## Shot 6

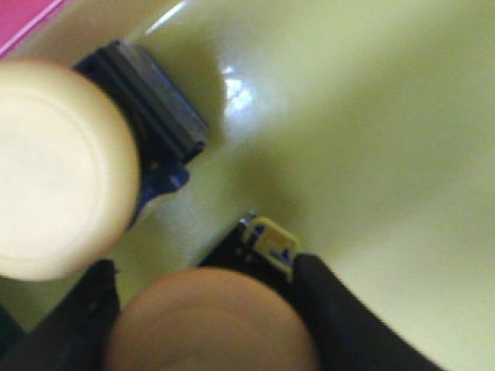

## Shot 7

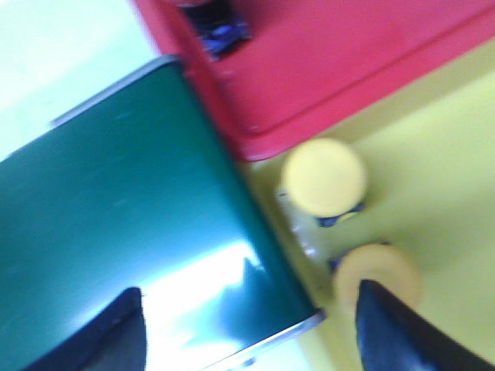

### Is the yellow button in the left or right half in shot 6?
left

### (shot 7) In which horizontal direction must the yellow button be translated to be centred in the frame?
left

